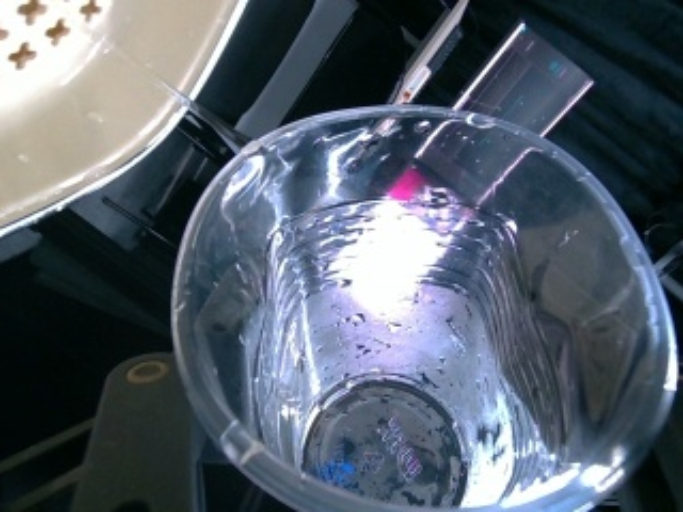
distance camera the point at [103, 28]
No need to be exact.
6 in
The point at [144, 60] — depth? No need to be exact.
6 in
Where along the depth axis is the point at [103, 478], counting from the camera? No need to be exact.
2 in
